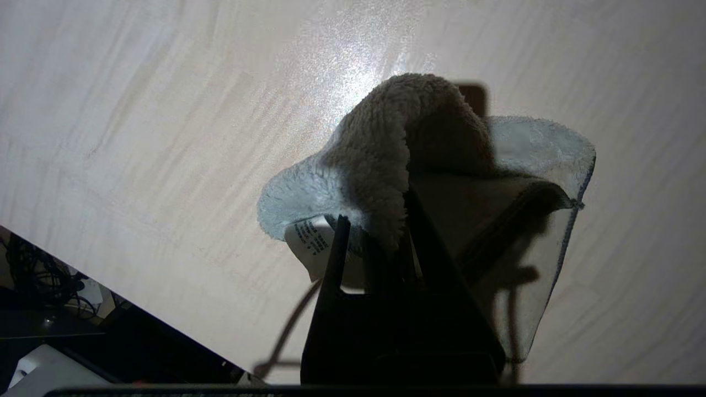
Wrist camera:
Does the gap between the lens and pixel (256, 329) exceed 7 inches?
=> yes
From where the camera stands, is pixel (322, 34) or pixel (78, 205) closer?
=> Pixel (322, 34) is in front.
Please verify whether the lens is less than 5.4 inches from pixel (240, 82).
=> no
